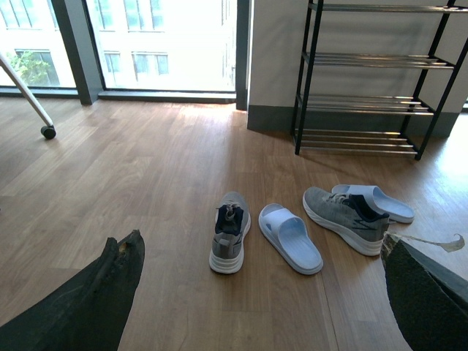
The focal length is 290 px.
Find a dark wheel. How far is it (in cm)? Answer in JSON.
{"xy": [49, 133], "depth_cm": 134.9}
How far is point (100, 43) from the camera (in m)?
1.706
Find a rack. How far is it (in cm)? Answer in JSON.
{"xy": [408, 106], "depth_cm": 119.6}
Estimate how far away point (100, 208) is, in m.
0.905
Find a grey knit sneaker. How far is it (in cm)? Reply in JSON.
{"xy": [346, 215], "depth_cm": 77.1}
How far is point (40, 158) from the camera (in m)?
1.196
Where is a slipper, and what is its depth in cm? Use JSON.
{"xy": [283, 228], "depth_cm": 75.6}
